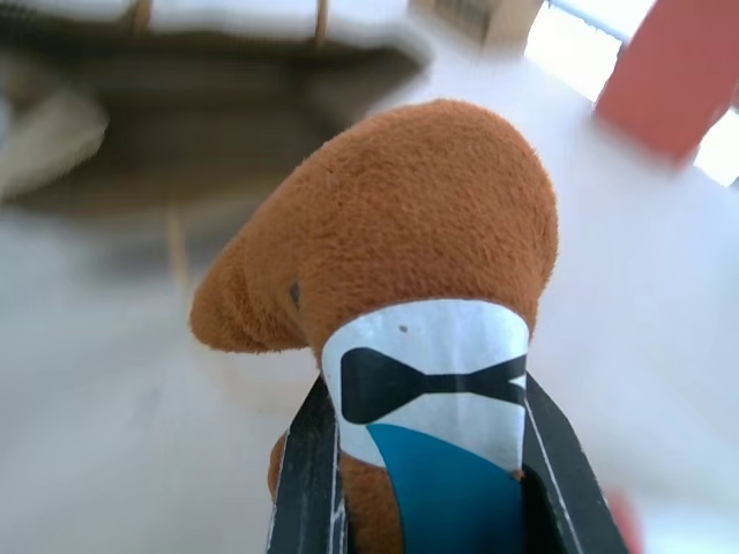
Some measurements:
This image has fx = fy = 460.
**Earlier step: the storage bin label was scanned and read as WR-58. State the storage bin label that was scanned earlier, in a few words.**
WR-58

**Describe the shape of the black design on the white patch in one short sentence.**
It is shaped like a bow tie, wide at the ends and narrow in the middle.

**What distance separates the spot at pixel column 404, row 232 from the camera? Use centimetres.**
6.0

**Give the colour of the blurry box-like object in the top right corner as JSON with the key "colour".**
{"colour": "red"}

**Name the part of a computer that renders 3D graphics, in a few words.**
The graphics card (GPU)

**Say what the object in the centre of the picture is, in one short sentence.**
It is a fuzzy brown plush toy.

